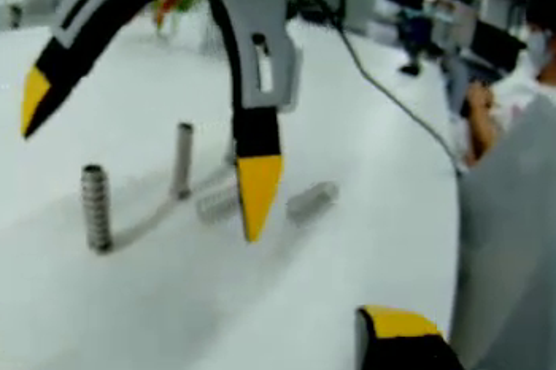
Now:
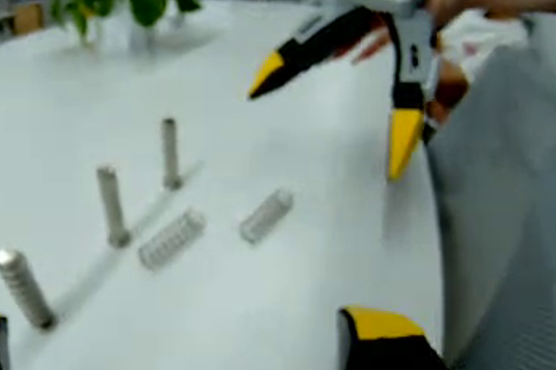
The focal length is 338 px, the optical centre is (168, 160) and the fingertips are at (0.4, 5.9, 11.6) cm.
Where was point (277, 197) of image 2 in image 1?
[323, 188]
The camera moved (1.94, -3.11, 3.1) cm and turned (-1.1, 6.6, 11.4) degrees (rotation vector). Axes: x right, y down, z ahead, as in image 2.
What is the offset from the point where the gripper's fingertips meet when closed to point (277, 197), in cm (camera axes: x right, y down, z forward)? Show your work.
In image 1: (323, 188)
Lens distortion: large, but it has little effect on this depth
Without the rotation = (323, 188) rotated by (1.1, -6.6, -11.4) degrees = (280, 154)
Disparity in y = 154 − 197 = -43 px
Pixels from centre = 154 − 160 = -6 px
Depth = (focal length × move down − pixels from centre × move ahead) / disparity = (338 × (-3.11) − (-6) × 3.1) / (-43) = (-1051.18 − (-18.6)) / (-43) = -1032.58 / (-43) = 24.0 cm
Right of the camera ≈ 8.1 cm
Down from the camera ≈ 2.7 cm
From the fingertips = (right, down, depth) − fingertips = (8.1, 2.7, 24.0) − (0.4, 5.9, 11.6) = (7.7, -3.2, 12.4) cm
Between the fingers? no
